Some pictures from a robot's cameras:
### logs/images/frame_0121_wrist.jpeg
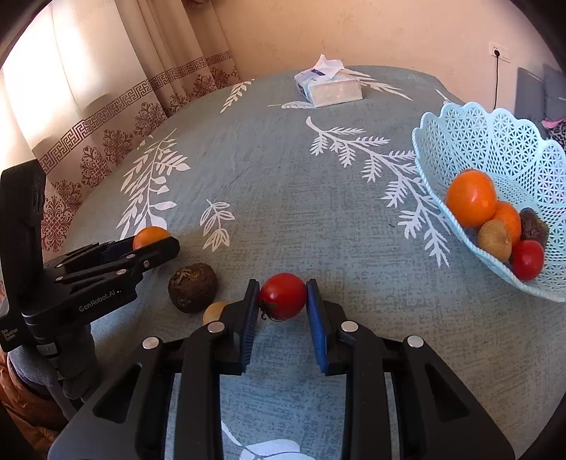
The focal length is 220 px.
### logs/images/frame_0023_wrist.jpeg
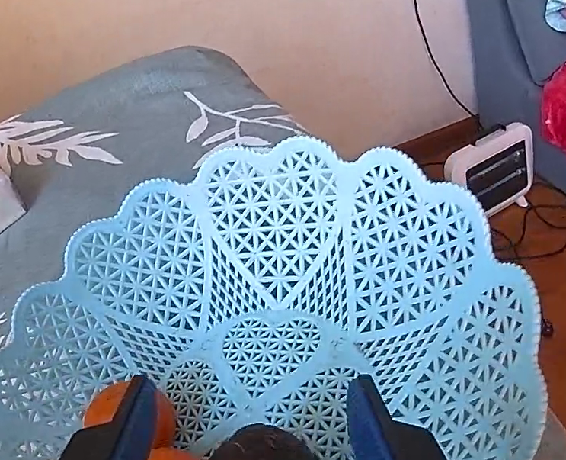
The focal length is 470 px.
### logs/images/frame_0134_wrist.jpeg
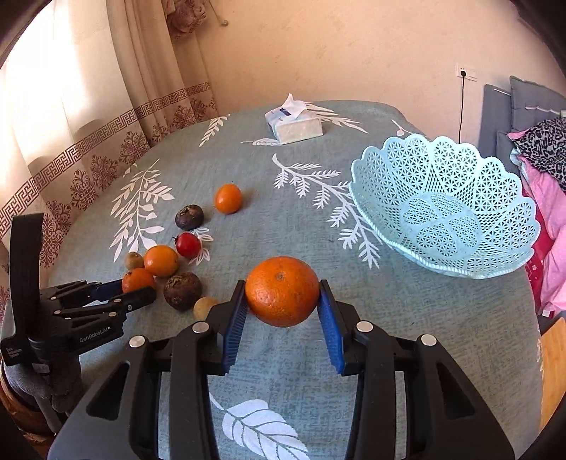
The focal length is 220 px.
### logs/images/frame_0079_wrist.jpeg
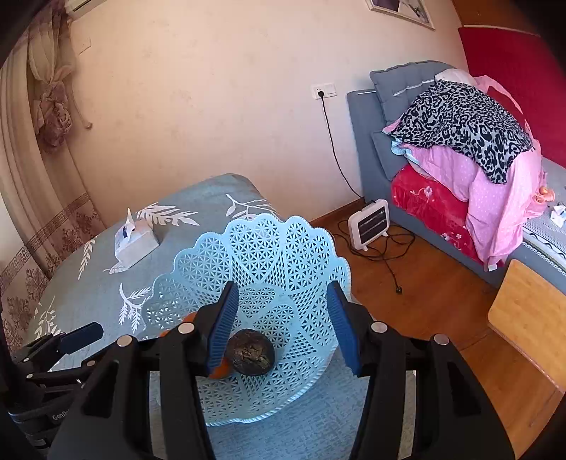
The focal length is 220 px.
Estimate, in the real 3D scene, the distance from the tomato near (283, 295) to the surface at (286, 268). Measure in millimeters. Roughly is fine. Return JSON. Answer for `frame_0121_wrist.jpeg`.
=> {"answer_mm": 47}
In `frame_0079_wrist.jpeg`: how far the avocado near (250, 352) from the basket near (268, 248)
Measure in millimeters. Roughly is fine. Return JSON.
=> {"answer_mm": 124}
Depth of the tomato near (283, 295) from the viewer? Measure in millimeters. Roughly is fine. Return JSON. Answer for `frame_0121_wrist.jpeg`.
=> {"answer_mm": 108}
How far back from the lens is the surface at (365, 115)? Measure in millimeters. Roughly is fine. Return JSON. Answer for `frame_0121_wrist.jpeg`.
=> {"answer_mm": 268}
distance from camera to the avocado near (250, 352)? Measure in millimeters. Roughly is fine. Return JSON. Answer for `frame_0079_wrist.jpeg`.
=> {"answer_mm": 154}
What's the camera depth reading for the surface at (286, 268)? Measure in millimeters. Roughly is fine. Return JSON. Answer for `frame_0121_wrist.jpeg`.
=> {"answer_mm": 154}
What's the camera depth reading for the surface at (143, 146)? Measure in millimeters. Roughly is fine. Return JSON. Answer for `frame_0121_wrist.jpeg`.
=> {"answer_mm": 451}
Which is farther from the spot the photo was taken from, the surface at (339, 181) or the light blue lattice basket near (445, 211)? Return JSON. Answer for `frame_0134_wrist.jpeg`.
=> {"answer": "surface at (339, 181)"}
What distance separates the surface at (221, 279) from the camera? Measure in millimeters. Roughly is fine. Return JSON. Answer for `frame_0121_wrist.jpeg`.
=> {"answer_mm": 162}
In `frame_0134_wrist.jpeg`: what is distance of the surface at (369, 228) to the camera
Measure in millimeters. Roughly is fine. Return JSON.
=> {"answer_mm": 219}
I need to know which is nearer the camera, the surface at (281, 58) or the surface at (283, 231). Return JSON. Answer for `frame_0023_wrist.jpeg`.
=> {"answer": "surface at (283, 231)"}
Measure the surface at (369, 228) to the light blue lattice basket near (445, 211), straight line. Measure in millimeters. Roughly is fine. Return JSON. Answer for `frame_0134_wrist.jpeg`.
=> {"answer_mm": 100}
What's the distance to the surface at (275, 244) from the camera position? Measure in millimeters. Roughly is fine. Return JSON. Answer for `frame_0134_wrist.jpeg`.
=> {"answer_mm": 229}
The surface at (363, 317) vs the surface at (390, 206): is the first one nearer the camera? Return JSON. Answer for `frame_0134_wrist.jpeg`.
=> {"answer": true}
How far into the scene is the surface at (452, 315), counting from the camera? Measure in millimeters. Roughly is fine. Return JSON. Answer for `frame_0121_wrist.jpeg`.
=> {"answer_mm": 97}
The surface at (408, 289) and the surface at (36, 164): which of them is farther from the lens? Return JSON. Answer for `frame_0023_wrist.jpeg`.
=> {"answer": "surface at (36, 164)"}
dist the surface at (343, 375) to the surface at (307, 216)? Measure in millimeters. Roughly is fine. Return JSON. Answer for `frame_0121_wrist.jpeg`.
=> {"answer_mm": 125}
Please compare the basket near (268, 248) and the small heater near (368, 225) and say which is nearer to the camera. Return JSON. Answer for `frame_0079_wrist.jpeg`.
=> {"answer": "basket"}
